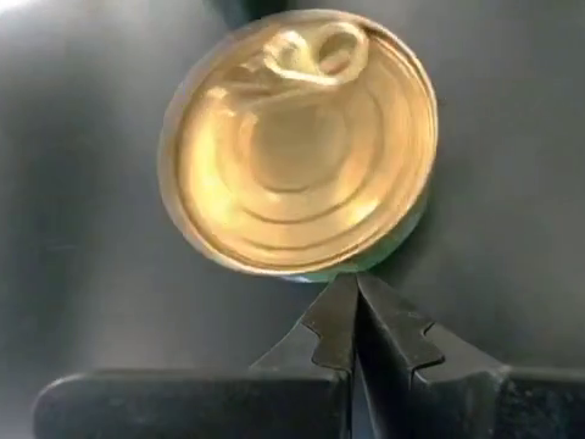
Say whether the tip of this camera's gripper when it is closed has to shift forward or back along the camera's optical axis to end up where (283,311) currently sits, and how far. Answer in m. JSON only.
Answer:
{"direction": "forward", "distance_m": 0.033}

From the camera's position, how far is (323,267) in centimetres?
11.2

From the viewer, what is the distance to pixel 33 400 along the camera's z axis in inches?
6.52

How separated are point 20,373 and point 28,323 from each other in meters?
0.020

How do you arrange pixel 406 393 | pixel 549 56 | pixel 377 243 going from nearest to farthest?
pixel 406 393 → pixel 377 243 → pixel 549 56

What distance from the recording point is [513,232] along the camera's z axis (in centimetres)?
12.3

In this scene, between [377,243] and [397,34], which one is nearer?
[377,243]

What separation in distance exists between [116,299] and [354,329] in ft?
0.407

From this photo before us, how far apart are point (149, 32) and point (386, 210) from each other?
15.6cm

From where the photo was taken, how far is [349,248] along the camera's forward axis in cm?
11.0

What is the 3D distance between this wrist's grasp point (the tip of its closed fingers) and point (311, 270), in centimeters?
1.5

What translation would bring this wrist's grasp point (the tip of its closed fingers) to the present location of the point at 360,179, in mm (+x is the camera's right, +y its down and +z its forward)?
(2, -32, 8)

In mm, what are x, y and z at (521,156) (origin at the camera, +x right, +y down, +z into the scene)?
(77, -21, 128)

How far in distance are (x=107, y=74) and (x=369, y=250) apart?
16.2cm

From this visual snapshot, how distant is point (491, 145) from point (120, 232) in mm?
151

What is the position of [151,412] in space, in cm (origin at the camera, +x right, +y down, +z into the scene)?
(-1.2, 1.7, 3.5)

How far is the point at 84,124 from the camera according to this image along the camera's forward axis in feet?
0.638

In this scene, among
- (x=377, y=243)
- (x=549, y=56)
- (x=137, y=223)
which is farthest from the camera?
(x=137, y=223)

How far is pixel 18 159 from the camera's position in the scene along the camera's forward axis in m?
0.203

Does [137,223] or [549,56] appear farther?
[137,223]

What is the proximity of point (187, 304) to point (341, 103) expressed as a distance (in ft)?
0.308

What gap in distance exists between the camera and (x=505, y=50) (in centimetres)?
13.8

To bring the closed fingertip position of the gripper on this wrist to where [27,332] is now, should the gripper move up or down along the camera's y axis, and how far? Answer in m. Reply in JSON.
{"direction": "down", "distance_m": 0.028}

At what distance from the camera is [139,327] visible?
0.519 feet

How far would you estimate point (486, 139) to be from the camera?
13.3 cm

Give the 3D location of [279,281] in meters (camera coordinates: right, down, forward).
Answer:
(-0.004, 0.022, 0.144)

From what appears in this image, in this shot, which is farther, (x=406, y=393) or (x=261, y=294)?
(x=261, y=294)
